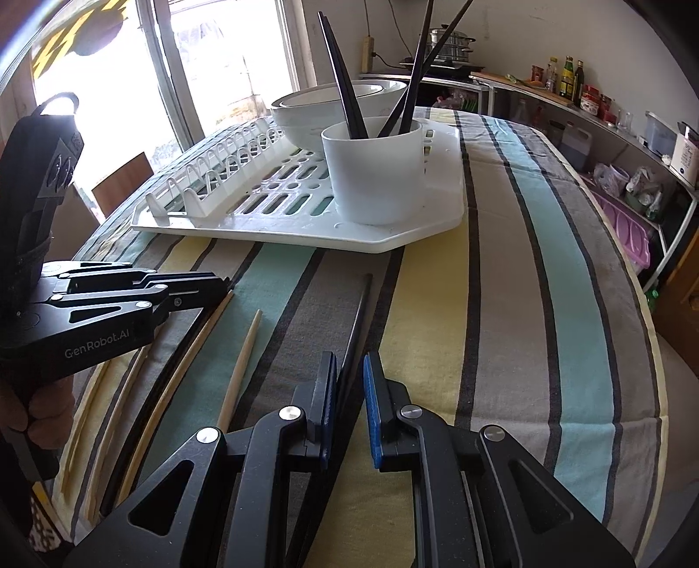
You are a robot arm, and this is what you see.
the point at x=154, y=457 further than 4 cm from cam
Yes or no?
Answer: yes
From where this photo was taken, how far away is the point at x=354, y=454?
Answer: approx. 10 cm
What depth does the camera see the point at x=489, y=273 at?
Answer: approx. 16 cm
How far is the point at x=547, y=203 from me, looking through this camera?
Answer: approx. 20 cm
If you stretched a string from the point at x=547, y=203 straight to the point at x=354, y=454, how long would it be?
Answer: approx. 27 cm
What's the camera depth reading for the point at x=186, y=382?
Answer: approx. 13 cm
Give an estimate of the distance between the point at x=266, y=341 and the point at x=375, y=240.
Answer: approx. 9 cm
